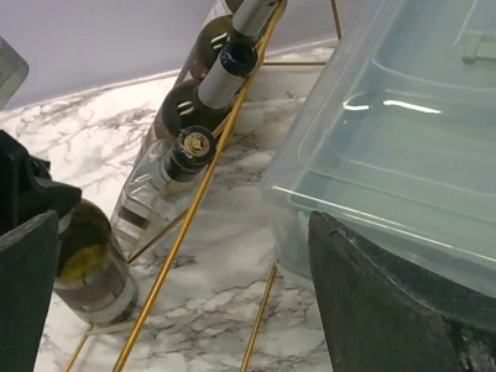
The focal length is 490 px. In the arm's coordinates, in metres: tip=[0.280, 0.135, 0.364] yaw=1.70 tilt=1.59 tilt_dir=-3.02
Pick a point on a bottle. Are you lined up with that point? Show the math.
Bottle: pixel (95, 286)
Spot straight below the gripper: (298, 370)
Error right in the image ≈ -0.182 m
Error up in the image ≈ 0.117 m
Image right, in the arm's axes = (cos(yaw), sin(yaw)) = (cos(1.70), sin(1.70)) = (-0.129, 0.992)
Image up, in the arm's axes = (-sin(yaw), cos(yaw)) = (-0.992, -0.129)
Move = error right × image right + error up × image up = -0.182 × (-0.129, 0.992) + 0.117 × (-0.992, -0.129) = (-0.093, -0.196) m
Goal = tip + move = (0.280, 0.135) + (-0.093, -0.196) = (0.187, -0.061) m
Length of the move = √((-0.093)² + (-0.196)²) = 0.217 m
Lined up (within 0.02 m)? 0.217 ≥ 0.02, so no
